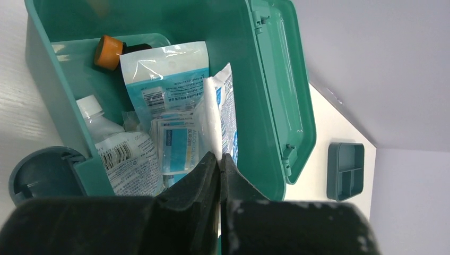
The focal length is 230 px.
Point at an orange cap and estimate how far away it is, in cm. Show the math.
Pixel: (110, 47)
Opposite edges: (103, 67), (113, 38)
Size in pixels = √((113 − 103)² + (67 − 38)²) = 31 px
True size ≈ 2.7 cm
Depth = focal length × true size ÷ size in pixels = 230 × 2.7 ÷ 31 = 20.0 cm
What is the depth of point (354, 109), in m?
0.65
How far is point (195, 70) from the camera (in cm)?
23.6
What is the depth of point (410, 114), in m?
0.58
